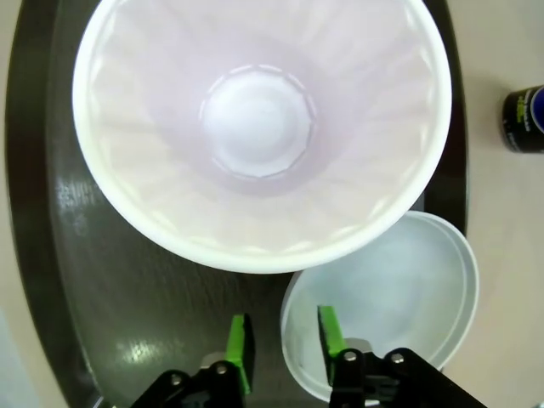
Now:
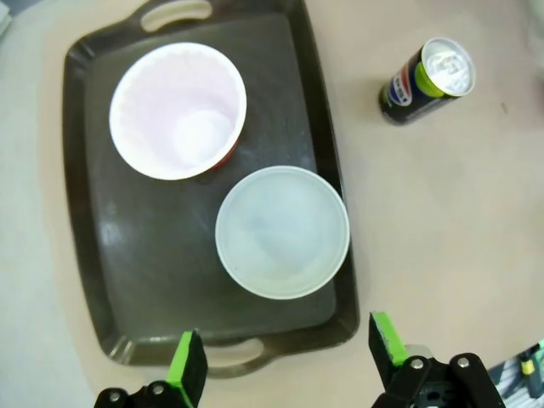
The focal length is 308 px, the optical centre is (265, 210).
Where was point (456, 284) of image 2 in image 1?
[509, 347]
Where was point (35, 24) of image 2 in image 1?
out of view
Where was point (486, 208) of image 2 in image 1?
out of view
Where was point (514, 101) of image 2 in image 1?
out of view
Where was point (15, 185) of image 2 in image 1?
out of view
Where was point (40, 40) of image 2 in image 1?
out of view
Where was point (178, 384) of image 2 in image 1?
on the gripper
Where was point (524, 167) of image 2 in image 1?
out of view
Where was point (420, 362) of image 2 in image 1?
on the gripper
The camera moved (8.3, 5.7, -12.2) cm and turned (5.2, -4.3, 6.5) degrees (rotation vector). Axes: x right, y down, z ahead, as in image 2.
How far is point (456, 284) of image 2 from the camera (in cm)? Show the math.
In image 1: (509, 347)
Lens distortion: too large to triangulate
Depth ≈ 34.9 cm
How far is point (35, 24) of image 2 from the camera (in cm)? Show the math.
In image 1: out of view, so can't triangulate
Depth ≈ 26.2 cm
